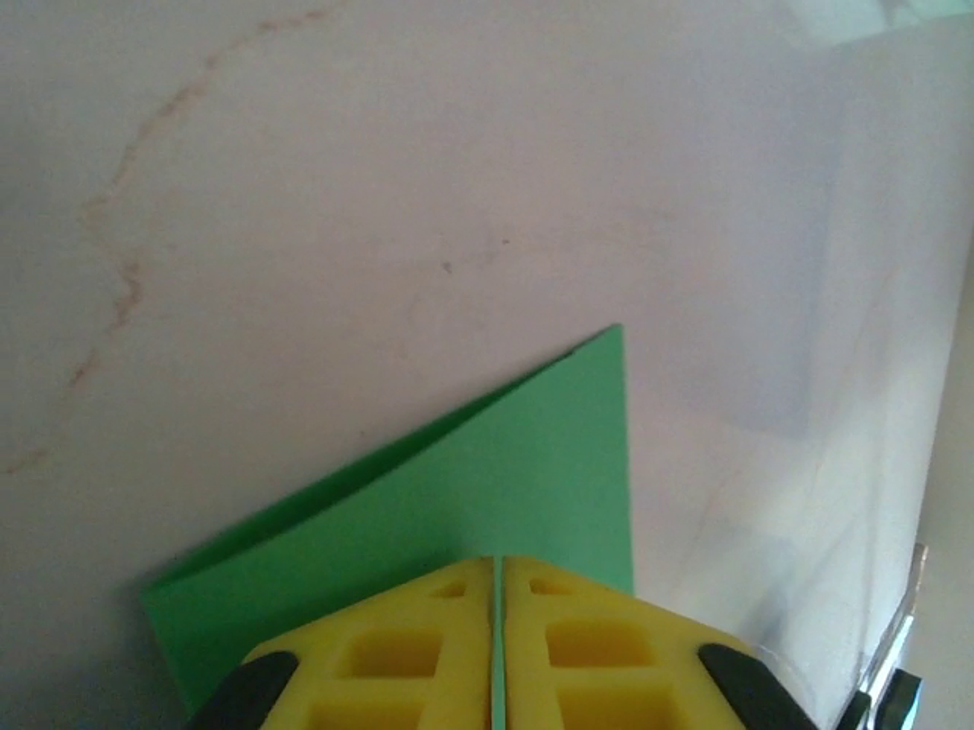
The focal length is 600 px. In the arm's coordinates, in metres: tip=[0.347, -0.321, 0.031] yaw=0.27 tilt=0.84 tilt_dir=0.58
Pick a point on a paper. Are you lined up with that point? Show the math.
Paper: at (458, 504)
Where the gripper would land if lowered straight down: (449, 560)
Offset right in the image: about 0.003 m
Offset up in the image: about 0.010 m
Image right, in the arm's axes = (cos(yaw), sin(yaw)) = (cos(0.27), sin(0.27)) = (0.964, 0.267)
Image up, in the arm's axes = (-sin(yaw), cos(yaw)) = (-0.267, 0.964)
Move = offset right * image right + offset up * image up = 0.003 * (0.964, 0.267) + 0.010 * (-0.267, 0.964) = (0.000, 0.010) m
Target = tip + move = (0.347, -0.321) + (0.000, 0.010) = (0.347, -0.311) m
Distance to move = sqrt(0.000^2 + 0.010^2) = 0.010 m
Lined up (within 0.02 m)? 0.010 < 0.02, so yes
